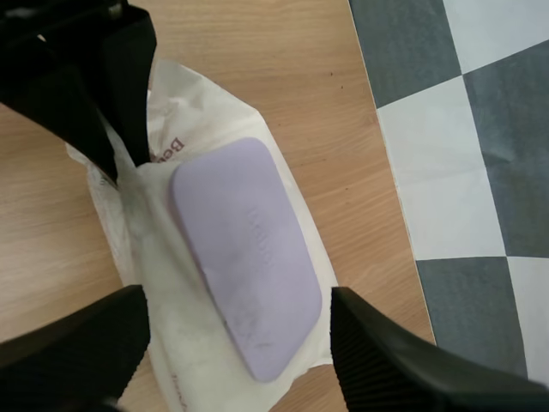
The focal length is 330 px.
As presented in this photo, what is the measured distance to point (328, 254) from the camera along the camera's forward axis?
11.24 inches

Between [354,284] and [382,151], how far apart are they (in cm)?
13.1

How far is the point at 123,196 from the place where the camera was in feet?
0.492

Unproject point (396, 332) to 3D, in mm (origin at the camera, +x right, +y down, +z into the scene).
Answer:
(29, 30, 80)

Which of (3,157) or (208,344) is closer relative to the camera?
(208,344)

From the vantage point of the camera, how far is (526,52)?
239mm

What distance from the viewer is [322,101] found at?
29.5 centimetres

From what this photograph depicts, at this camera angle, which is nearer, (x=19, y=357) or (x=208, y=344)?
(x=19, y=357)

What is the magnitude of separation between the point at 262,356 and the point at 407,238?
221 mm

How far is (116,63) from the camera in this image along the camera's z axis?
0.115m

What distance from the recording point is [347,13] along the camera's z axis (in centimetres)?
31.7

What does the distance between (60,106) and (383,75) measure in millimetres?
282

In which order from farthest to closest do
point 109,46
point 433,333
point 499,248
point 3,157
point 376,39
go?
point 433,333
point 376,39
point 499,248
point 3,157
point 109,46

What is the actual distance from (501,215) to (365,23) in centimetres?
21.2

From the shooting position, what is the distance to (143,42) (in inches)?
4.56

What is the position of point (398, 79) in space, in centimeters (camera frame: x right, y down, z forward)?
(11.2, -12.0, 30.5)

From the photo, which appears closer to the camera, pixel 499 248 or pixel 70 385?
pixel 70 385

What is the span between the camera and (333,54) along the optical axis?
0.305 meters

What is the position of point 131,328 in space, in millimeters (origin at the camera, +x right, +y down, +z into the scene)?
(-46, 38, 106)

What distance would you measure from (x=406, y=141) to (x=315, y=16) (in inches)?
5.57

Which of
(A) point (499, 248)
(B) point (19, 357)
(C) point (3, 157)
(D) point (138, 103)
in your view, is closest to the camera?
(B) point (19, 357)

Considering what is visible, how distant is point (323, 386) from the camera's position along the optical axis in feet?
0.897

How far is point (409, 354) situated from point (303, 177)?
0.715 feet
